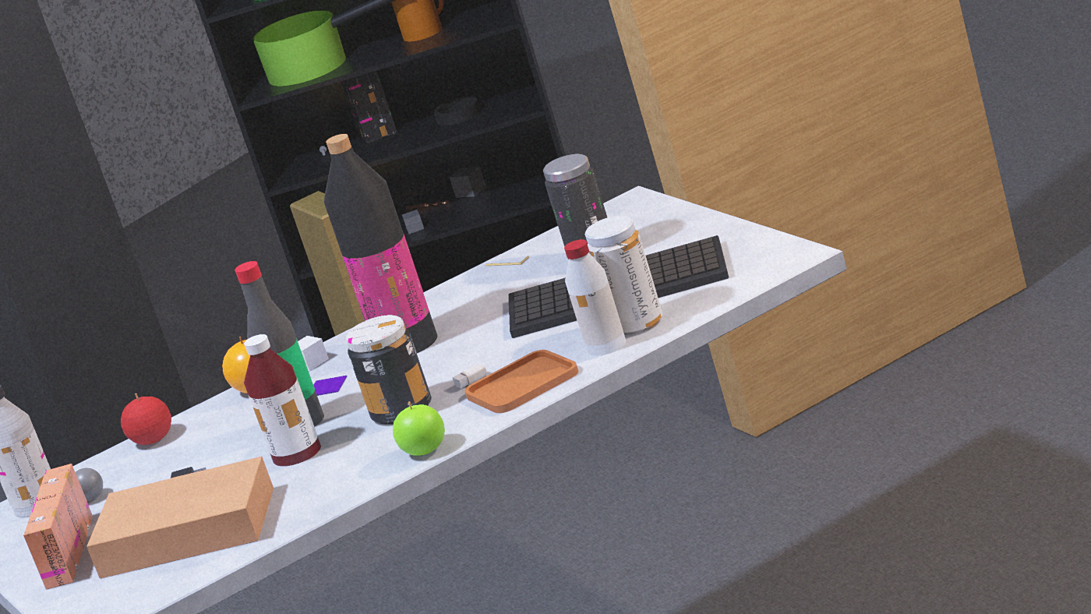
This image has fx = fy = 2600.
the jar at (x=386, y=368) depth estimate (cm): 330
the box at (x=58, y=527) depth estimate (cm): 318
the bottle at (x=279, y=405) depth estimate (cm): 328
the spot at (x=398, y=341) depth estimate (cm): 330
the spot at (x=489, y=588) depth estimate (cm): 433
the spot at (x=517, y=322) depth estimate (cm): 348
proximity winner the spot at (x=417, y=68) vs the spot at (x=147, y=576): spot at (x=147, y=576)
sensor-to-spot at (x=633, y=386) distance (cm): 488
